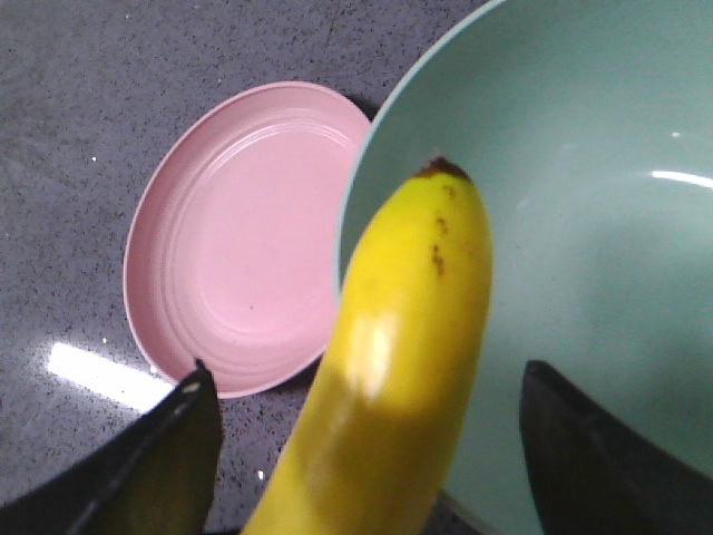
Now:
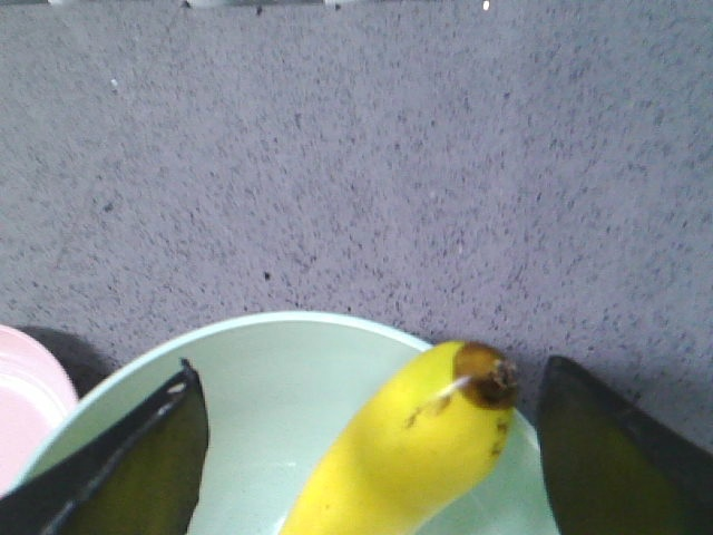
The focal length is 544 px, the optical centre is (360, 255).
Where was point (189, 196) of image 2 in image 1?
out of view
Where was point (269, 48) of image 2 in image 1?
out of view
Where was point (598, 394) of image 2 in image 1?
on the gripper
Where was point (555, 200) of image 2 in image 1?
out of view
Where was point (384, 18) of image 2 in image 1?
out of view
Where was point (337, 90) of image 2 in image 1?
out of view
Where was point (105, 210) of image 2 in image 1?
out of view
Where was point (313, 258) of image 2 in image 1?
out of view
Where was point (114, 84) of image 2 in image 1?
out of view
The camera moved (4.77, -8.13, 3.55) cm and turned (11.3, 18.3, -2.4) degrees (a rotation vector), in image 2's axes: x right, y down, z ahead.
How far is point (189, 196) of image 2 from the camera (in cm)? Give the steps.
Same point in image 1: out of view, so can't triangulate
Estimated depth ~ 35.5 cm
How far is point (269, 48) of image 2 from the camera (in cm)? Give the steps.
Same point in image 1: out of view, so can't triangulate
Estimated depth ~ 41.5 cm
